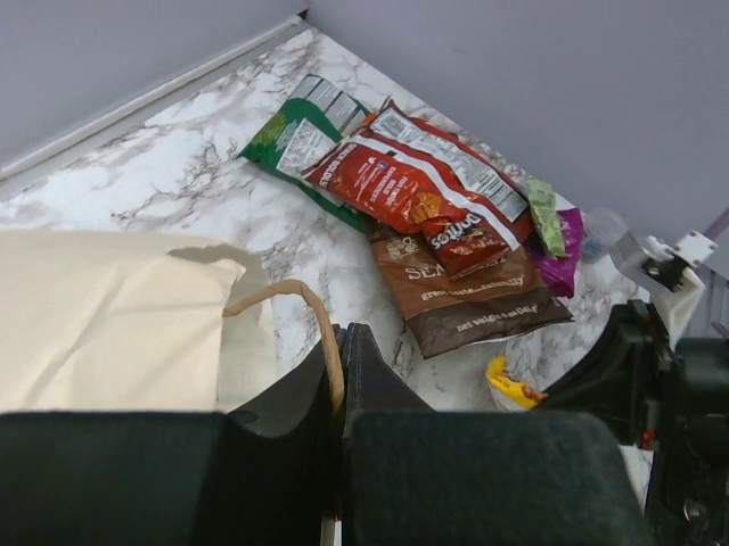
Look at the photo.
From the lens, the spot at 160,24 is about 511 mm away.
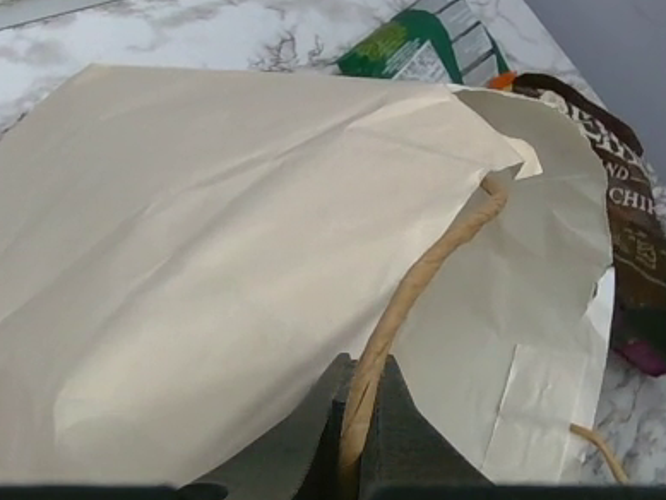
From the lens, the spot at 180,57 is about 543 mm away.
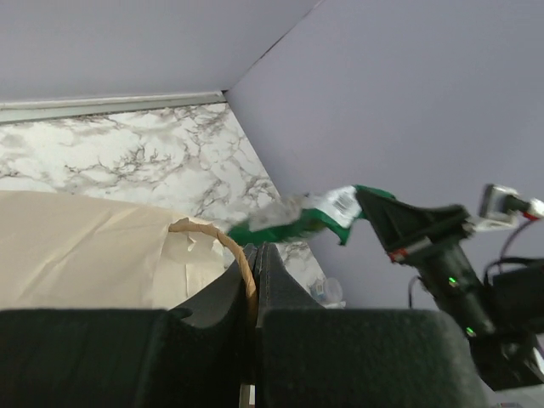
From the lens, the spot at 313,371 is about 29 mm away.
